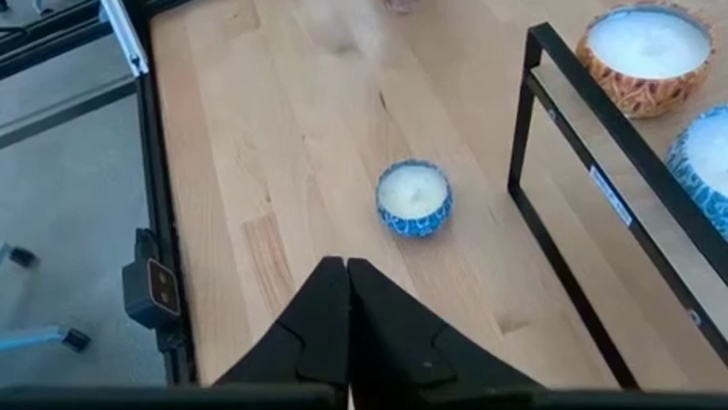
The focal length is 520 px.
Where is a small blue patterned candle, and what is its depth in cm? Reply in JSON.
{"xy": [415, 189], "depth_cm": 43.2}
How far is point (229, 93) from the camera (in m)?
0.589
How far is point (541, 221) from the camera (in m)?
0.419
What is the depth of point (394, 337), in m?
0.071
